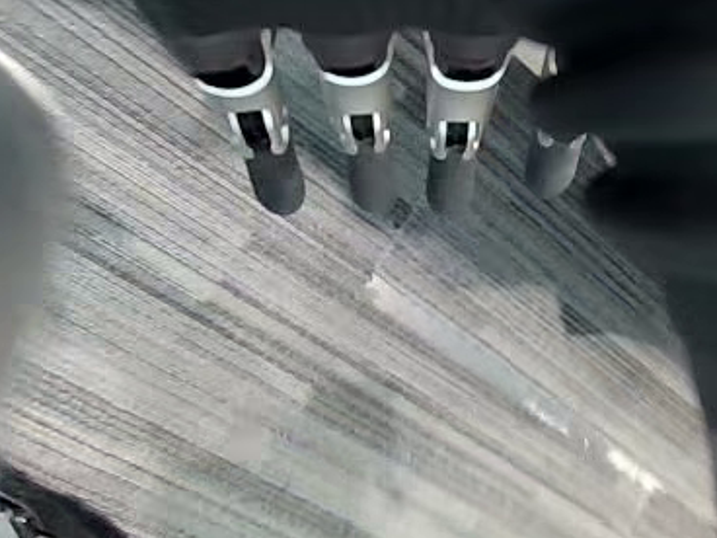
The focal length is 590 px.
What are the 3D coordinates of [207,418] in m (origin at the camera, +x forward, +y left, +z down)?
(0.628, 0.155, 0.155)

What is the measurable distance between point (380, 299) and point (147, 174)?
0.269 metres

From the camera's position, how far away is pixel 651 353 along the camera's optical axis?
0.753m

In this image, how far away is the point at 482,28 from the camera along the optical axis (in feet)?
0.246

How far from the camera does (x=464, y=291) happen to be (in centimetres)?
67.3

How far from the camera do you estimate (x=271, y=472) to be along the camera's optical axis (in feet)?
2.135

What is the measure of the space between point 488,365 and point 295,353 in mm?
229

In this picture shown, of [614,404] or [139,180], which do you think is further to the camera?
[614,404]

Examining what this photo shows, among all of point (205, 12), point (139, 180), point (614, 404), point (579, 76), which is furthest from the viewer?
point (614, 404)

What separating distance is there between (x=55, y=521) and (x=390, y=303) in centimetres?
39.0

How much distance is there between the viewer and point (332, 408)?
2.155ft

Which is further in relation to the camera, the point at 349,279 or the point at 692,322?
the point at 349,279

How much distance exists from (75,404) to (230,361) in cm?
14.7

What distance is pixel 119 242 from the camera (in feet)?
1.925

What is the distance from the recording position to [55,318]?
1.913ft

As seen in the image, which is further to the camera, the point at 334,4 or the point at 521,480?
the point at 521,480

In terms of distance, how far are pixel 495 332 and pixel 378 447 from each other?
19.0 centimetres

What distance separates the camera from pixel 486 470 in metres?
0.713

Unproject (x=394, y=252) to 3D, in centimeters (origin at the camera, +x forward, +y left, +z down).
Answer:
(64.8, -4.1, -1.8)

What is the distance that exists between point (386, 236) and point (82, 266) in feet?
0.985

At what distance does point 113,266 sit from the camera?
588 millimetres

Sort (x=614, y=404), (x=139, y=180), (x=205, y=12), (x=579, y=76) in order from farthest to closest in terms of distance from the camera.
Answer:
(x=614, y=404) > (x=139, y=180) > (x=205, y=12) > (x=579, y=76)

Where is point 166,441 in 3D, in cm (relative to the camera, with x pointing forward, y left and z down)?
(62.1, 19.4, 17.6)
